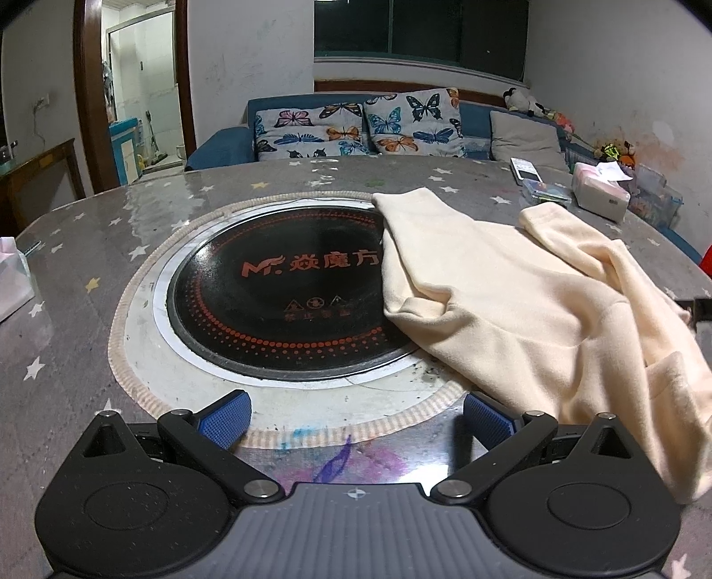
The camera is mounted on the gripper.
Operator: How far does the camera sit from pixel (268,339)?
Robot: Approx. 0.7 feet.
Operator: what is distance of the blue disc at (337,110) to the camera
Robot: There isn't a blue disc in this view.
Operator: Point to the black cooktop disc.
Robot: (285,307)
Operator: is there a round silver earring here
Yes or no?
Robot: No.
